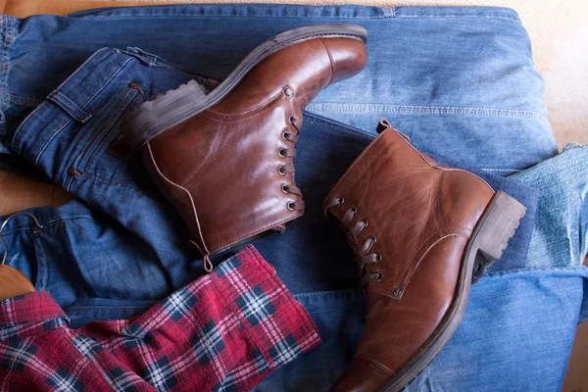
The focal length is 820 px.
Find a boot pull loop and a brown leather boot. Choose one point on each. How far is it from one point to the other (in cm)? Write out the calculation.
Boot pull loop: at (389, 126), depth ≈ 96.1 cm
Brown leather boot: at (242, 136), depth ≈ 95.9 cm
Difference in the image plane ≈ 17.2 cm
Depth difference = 96.1 - 95.9 = 0.2 cm
Total distance = √(difference in the image plane² + depth difference²) = √(17.2² + 0.2²) = 17.2 cm
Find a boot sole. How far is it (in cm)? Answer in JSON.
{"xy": [201, 102], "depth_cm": 95.2}
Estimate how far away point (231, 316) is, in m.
0.958
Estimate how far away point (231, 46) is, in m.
1.078
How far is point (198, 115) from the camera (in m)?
0.959
